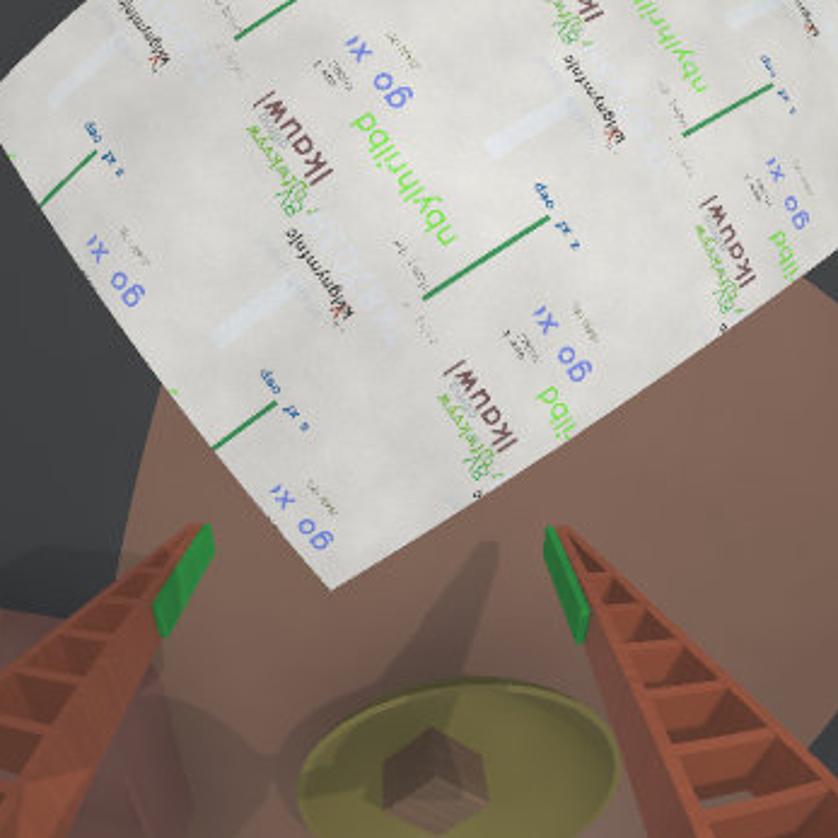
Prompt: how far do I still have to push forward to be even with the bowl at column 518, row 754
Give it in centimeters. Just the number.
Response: 2.6

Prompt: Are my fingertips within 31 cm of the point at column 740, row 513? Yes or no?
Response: yes

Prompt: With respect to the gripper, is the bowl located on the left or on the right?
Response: right

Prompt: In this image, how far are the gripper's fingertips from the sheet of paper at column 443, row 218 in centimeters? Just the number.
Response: 9.3

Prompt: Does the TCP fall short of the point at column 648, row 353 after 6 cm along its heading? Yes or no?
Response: no

